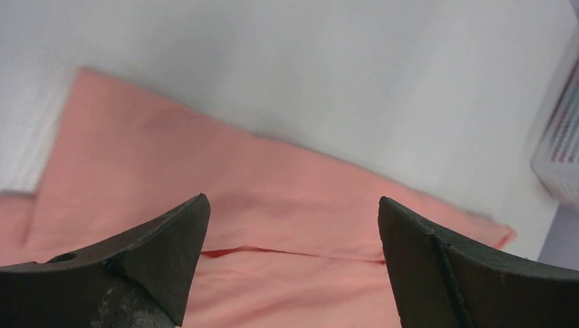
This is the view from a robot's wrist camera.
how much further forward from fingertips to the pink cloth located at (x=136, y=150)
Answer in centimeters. 7.2 cm
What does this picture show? A blurry close view of a pink cloth lying on a pale grey surface, with two black gripper fingers reaching in from the bottom and part of a white object at the right edge.
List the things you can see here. Pink cloth, pale surface, black gripper fingers, part of a white object
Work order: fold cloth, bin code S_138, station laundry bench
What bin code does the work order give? S_138
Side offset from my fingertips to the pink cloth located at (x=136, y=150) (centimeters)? Left: 12.1 cm
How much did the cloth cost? I can't tell its price from a photo.
